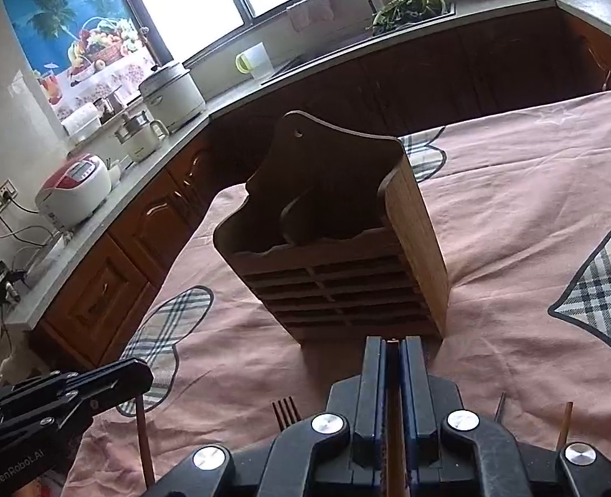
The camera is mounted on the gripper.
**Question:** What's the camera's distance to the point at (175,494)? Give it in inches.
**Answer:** Approx. 2.2 inches.

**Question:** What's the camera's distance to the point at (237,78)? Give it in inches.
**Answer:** Approx. 79.5 inches.

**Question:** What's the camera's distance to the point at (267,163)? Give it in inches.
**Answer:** Approx. 12.1 inches.

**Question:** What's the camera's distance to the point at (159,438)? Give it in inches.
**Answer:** Approx. 13.7 inches.

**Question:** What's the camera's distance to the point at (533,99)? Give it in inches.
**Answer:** Approx. 42.7 inches.

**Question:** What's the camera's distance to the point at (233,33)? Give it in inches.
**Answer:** Approx. 78.5 inches.

